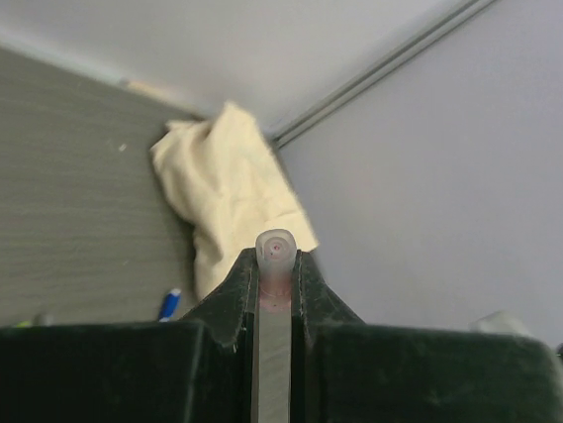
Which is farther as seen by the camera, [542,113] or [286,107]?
[286,107]

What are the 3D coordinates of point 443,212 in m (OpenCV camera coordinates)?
(0.292, 0.002, 0.697)

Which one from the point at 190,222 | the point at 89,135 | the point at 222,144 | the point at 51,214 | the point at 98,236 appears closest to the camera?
the point at 51,214

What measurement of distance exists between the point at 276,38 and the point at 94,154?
33.3 centimetres

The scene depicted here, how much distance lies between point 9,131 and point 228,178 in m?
0.267

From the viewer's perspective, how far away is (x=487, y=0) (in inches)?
26.23

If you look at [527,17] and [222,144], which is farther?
[527,17]

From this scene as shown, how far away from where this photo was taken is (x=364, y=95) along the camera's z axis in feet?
2.609

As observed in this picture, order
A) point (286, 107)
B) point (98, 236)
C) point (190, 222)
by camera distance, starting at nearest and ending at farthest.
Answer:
point (98, 236)
point (190, 222)
point (286, 107)

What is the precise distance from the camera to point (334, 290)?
2.650 feet

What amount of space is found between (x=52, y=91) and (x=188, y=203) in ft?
0.688

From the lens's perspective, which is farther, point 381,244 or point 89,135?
point 381,244

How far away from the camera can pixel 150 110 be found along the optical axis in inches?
23.16

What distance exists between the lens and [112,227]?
442 mm

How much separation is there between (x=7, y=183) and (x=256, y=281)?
0.366 m

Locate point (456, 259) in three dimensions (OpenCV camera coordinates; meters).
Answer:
(0.308, 0.083, 0.681)

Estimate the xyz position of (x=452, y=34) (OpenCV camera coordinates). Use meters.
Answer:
(0.312, -0.323, 0.705)

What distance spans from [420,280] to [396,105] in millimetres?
338

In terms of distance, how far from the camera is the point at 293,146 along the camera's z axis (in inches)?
34.87

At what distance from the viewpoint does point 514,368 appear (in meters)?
0.033

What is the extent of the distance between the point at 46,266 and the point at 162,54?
1.147 ft

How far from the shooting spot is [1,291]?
0.327 metres

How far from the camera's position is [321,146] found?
846mm
